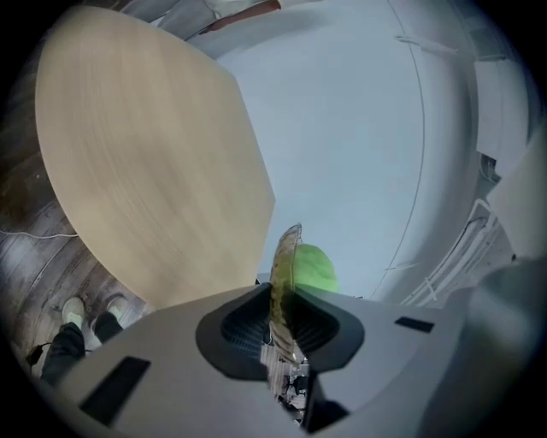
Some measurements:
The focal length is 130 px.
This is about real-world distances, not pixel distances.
A straight line from pixel x=386, y=273 to pixel x=323, y=166 would be 195 cm long.
The segment joining pixel x=345, y=216 and pixel x=327, y=246 has a length of 42 cm.
From the lens, pixel x=281, y=128 is about 77 cm away.
The distance from pixel x=281, y=128 to pixel x=214, y=209 is 75 cm.
The additional distance from the camera to pixel x=327, y=246, beyond pixel x=214, y=209, is 97 cm.
The camera sees pixel x=386, y=273 at a depth of 153 cm.
